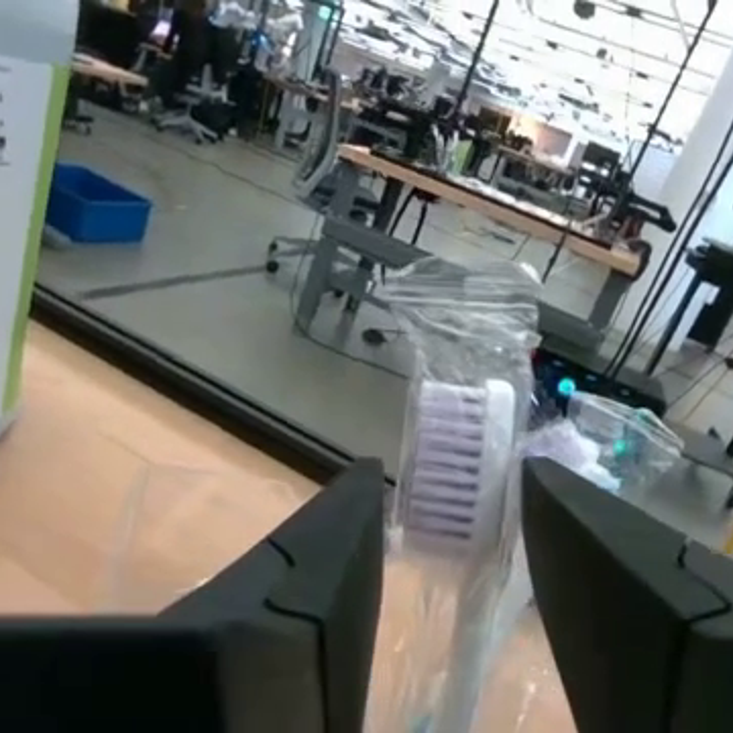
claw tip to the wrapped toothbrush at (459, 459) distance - 0.5 centimeters
